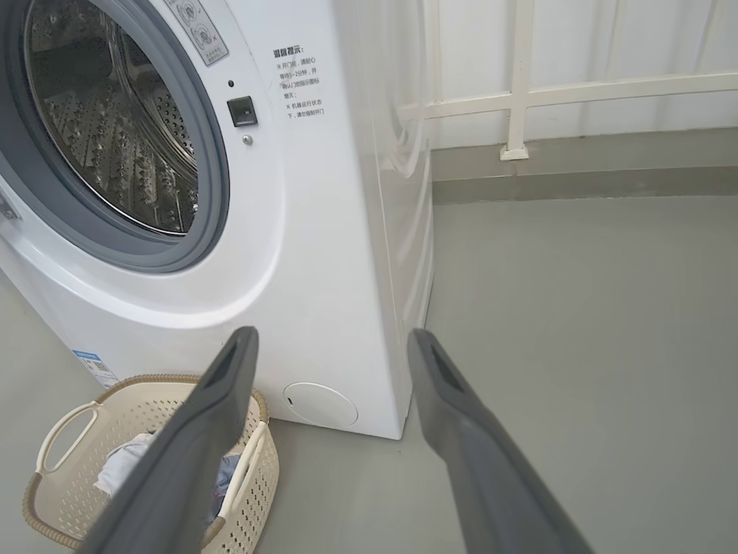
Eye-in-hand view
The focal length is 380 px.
**Question:** How far does the spot at pixel (x=322, y=59) lie from the point of view of this shot in m?
**Answer:** 0.243

**Question:** Relative to the spot at pixel (x=204, y=218), how far back does the spot at pixel (x=128, y=238) sit in m?
**Answer:** 0.091

**Question:** Which lies at a shorter distance from the camera: the spot at pixel (x=639, y=287) or the spot at pixel (x=389, y=392)?
**Answer:** spot at pixel (x=389, y=392)

**Question:** Length of the straight line joining the spot at pixel (x=128, y=238) and the spot at pixel (x=618, y=417) in m?
**Answer:** 0.667

